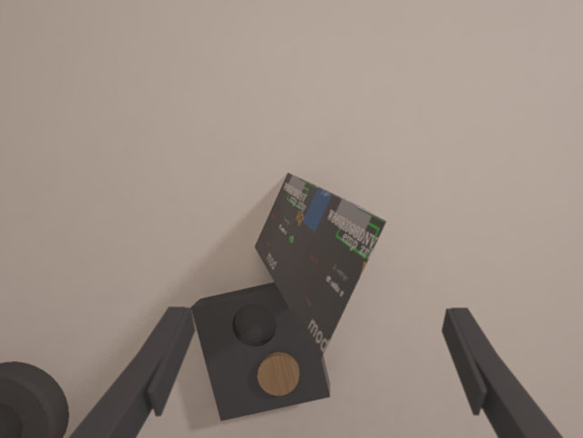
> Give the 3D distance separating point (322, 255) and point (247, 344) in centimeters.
14.1 centimetres
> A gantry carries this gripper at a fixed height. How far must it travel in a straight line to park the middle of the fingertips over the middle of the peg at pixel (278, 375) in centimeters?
10.7 centimetres
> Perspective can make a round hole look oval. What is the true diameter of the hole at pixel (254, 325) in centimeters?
3.4 centimetres
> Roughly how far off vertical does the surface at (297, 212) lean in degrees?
22°
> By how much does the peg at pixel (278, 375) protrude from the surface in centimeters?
0.6 centimetres
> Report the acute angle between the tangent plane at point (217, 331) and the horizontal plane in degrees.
0°
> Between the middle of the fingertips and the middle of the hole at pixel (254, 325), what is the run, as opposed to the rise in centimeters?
8.3 centimetres
